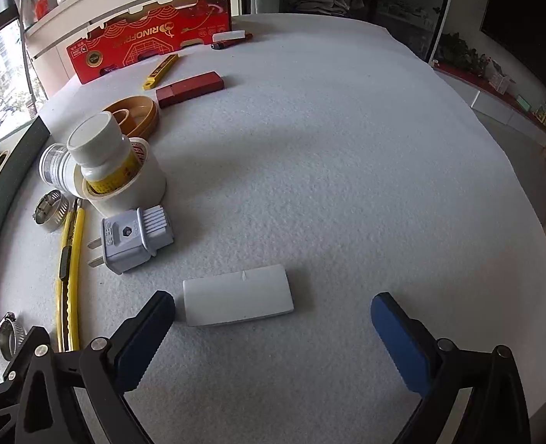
**I'm checking: the small yellow knife at 160,71 further than 100 millimeters from the camera? Reply YES or NO.**
YES

**Tell me if point 76,287 is beyond 73 millimeters from the camera. Reply YES or NO.**
YES

**Compare the depth of the flat white box at 236,299 and the red flat case at 190,89. Which is farther? Tell me briefly.**
I'd go with the red flat case.

